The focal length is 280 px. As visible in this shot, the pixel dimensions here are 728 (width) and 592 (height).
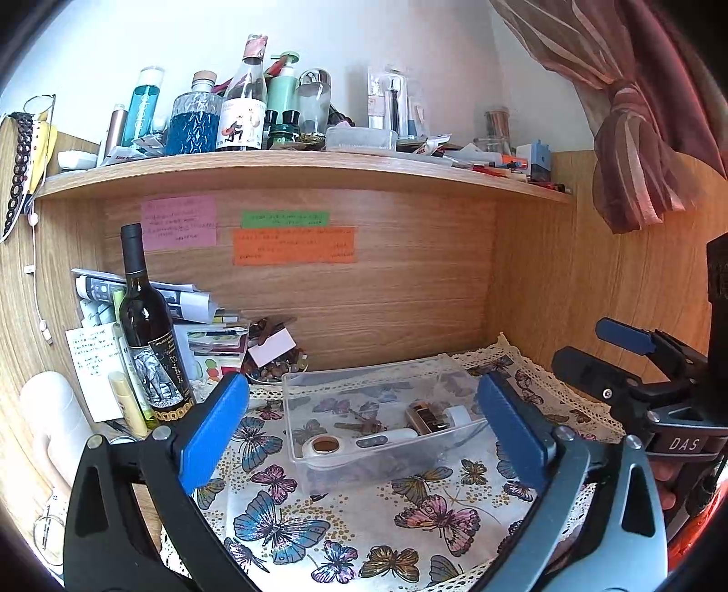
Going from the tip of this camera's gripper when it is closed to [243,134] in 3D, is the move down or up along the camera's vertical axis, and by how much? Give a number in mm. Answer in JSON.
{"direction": "up", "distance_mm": 192}

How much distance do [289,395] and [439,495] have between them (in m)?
0.255

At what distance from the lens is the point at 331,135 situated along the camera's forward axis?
8.32 inches

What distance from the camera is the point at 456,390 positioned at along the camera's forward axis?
1.461ft

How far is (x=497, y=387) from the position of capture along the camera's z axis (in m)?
0.093

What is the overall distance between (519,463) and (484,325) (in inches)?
23.20

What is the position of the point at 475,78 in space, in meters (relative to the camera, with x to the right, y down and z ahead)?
(0.252, -0.492, 0.458)

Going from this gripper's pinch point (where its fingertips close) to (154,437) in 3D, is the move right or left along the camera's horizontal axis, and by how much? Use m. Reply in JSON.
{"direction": "left", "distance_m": 0.065}

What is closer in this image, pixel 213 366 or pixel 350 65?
pixel 213 366

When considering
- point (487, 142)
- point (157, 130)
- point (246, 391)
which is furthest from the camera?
point (487, 142)

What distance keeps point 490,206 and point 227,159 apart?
52.2 cm

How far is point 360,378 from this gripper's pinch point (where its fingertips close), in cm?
31.7

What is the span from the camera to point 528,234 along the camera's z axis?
462mm

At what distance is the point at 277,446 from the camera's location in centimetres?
30.6

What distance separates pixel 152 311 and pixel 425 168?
33.2 centimetres

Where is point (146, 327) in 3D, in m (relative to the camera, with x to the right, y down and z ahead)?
(-0.240, 0.036, 0.237)

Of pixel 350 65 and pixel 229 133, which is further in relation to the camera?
pixel 350 65

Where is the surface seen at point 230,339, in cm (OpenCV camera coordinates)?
(-18.1, 6.1, 34.3)

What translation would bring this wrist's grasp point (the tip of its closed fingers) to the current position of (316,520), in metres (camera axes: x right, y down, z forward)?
(-0.049, 0.195, 0.081)

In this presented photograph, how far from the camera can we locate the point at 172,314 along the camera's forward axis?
310mm

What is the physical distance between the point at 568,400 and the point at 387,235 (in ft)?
1.468

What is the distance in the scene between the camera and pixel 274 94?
30.7 centimetres

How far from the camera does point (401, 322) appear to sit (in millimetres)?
554

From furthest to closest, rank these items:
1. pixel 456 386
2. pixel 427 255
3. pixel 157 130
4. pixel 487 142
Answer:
pixel 427 255, pixel 456 386, pixel 487 142, pixel 157 130

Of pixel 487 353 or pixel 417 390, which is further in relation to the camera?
pixel 487 353

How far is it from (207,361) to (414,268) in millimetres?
396

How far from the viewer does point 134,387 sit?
271mm
